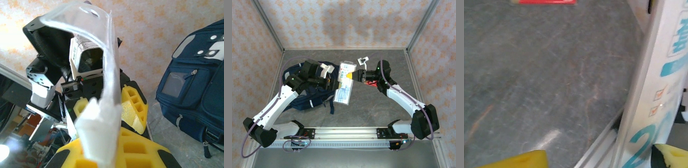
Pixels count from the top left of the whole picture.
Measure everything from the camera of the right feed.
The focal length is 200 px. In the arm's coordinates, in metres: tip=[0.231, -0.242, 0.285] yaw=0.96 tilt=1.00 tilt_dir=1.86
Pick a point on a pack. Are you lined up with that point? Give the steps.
Pack: at (663, 75)
Where the gripper would land if it went straight down: (598, 153)
Error right in the picture ≈ -0.006 m (measured parallel to the ground, though from here the point appears right of the landing spot)
Error up in the picture ≈ 0.028 m
Picture right, in the arm's axes = (cos(yaw), sin(yaw)) = (cos(0.96), sin(0.96)) = (0.574, 0.819)
Picture up, in the arm's axes = (-sin(yaw), cos(yaw)) = (-0.819, 0.574)
Move = error right × picture right + error up × picture up = -0.006 × (0.574, 0.819) + 0.028 × (-0.819, 0.574) = (-0.026, 0.011) m
Goal = tip + move = (0.231, -0.242) + (-0.026, 0.011) = (0.205, -0.231) m
Distance to move = √((-0.026)² + 0.011²) = 0.028 m
Lined up (within 0.02 m)? 0.028 ≥ 0.02, so no
